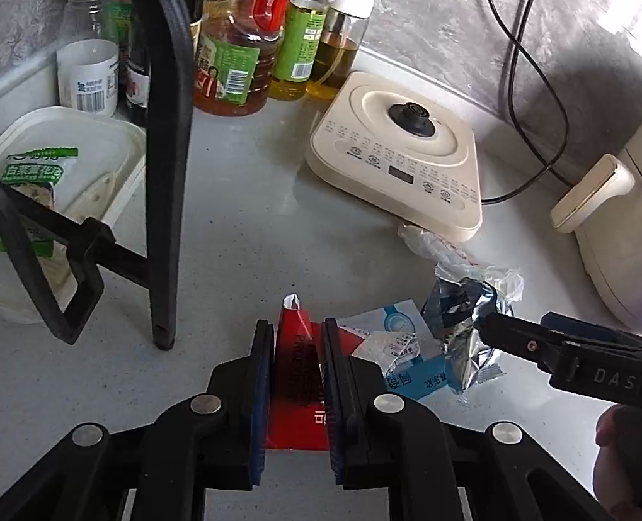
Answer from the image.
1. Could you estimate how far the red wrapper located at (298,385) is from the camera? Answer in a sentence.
From where the picture was taken, the red wrapper located at (298,385) is about 0.113 metres away.
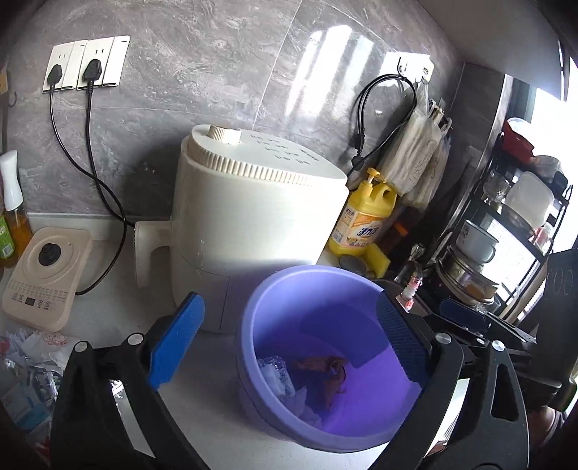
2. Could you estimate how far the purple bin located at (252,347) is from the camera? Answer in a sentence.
From where the picture was taken, the purple bin located at (252,347) is about 0.140 metres away.
